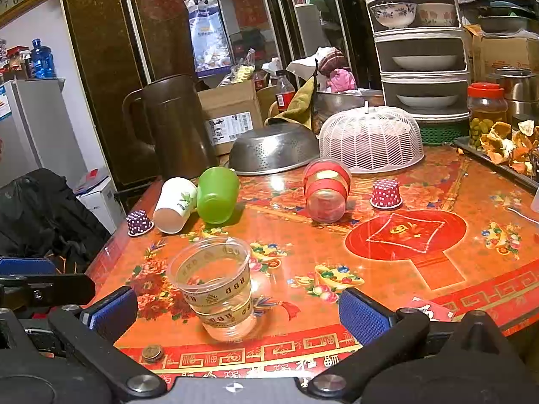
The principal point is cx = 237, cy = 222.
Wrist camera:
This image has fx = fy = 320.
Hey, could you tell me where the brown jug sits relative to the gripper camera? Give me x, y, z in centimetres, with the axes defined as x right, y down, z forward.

(-15.6, -23.5, 71.5)

